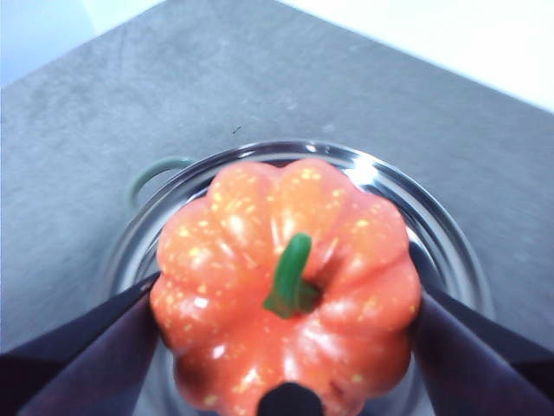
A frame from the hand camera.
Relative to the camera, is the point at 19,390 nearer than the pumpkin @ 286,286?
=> yes
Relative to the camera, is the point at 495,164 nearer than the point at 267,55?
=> yes
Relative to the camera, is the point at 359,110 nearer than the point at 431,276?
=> no
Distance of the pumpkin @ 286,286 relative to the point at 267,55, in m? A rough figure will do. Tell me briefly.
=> Best guess: 0.57 metres.
